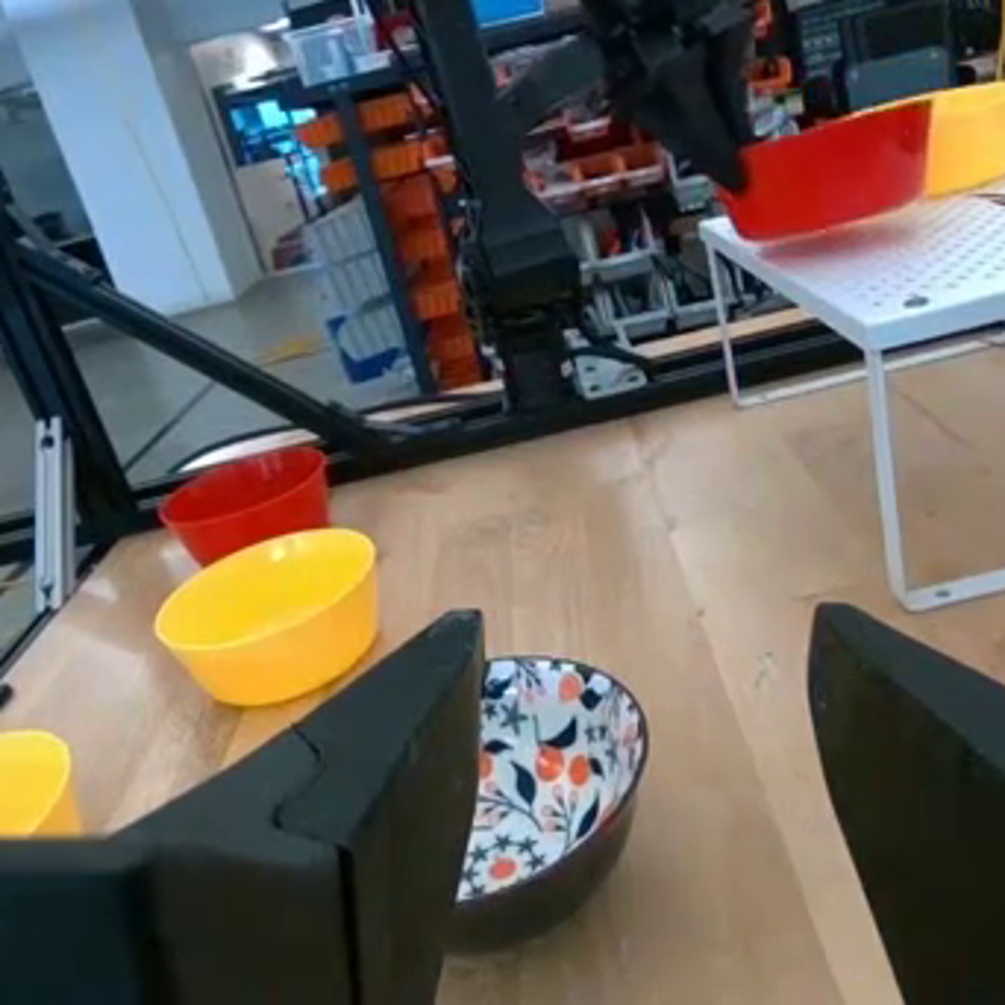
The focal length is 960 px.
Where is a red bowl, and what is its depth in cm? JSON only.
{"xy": [833, 177], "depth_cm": 47.2}
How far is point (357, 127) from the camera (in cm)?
261.4
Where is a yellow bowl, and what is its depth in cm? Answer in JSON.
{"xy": [265, 598], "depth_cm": 55.0}
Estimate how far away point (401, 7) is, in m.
0.667
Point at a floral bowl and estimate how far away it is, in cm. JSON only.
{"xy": [559, 715], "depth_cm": 34.4}
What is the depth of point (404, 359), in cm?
309.4
